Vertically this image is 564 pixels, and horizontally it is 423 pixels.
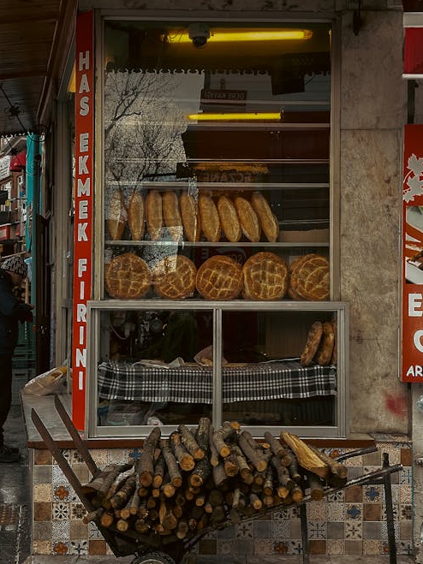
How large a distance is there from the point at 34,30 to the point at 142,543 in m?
5.07

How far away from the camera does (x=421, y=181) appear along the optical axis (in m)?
5.80

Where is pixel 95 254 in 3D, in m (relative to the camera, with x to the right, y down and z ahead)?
(-0.82, -0.19, 6.06)

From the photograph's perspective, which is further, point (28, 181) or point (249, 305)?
point (28, 181)

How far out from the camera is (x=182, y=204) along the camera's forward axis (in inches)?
243

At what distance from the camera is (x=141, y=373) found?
6.06 metres

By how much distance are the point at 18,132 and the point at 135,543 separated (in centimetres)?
1061

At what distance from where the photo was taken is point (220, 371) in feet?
19.6

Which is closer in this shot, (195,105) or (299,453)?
(299,453)

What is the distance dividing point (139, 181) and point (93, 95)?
2.21ft

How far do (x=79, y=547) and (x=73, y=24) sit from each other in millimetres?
4157

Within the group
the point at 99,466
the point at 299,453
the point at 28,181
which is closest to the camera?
the point at 299,453

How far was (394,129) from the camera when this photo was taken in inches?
233

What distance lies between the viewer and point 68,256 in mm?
9078

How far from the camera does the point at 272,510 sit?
4.41 metres

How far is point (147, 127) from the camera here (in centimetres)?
618

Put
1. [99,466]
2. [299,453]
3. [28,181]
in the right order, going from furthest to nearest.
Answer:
1. [28,181]
2. [99,466]
3. [299,453]

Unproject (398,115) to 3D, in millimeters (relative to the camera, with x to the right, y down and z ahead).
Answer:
(1287, -1143, 5929)

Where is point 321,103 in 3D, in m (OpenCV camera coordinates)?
(0.78, -1.26, 6.08)

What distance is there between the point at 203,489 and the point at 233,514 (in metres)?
0.21

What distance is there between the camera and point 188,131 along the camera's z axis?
619 cm

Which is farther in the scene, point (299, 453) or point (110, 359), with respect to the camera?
point (110, 359)

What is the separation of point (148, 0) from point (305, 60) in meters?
1.17
